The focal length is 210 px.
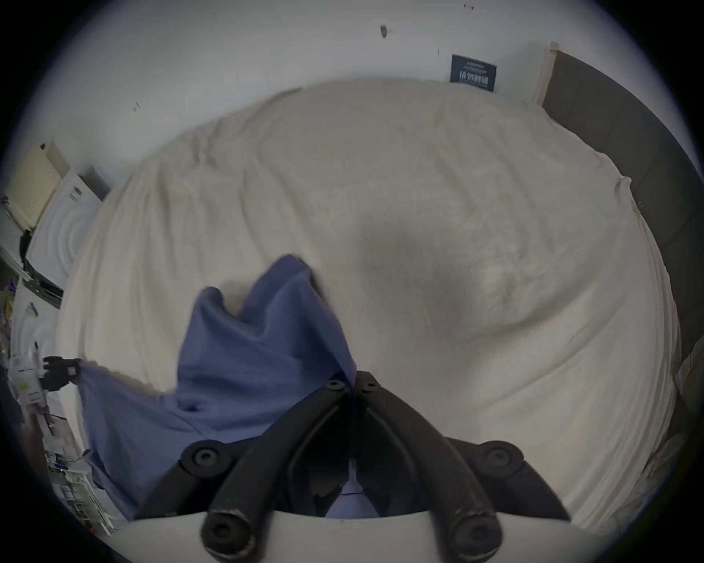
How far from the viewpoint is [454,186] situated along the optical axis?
185 millimetres

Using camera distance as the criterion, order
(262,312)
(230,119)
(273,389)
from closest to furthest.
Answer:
1. (273,389)
2. (262,312)
3. (230,119)

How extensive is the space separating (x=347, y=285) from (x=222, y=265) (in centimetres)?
12.4

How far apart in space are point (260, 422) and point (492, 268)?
220 mm

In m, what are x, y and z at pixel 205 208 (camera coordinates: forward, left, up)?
(0.213, 0.187, 0.094)

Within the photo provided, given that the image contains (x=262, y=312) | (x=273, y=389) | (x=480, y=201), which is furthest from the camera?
(x=480, y=201)

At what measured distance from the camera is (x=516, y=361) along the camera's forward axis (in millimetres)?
116

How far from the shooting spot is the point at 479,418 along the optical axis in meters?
0.106

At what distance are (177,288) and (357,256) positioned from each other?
190 millimetres

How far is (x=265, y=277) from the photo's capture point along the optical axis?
0.161 metres

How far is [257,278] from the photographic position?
164mm

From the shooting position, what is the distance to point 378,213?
178mm

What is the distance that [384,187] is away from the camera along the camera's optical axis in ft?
0.627

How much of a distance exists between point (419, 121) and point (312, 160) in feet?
0.622

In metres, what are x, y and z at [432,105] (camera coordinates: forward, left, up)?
(0.289, -0.156, 0.341)

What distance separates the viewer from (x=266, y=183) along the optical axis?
0.214m

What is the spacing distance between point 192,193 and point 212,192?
2.12 inches

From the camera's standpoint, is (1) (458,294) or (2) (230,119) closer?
(1) (458,294)

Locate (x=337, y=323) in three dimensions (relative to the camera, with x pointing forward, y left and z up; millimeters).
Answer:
(142, 10, -29)

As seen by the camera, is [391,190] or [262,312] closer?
[262,312]

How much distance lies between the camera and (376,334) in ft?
0.451

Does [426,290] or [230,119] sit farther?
[230,119]

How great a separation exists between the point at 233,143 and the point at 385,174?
12.01 inches
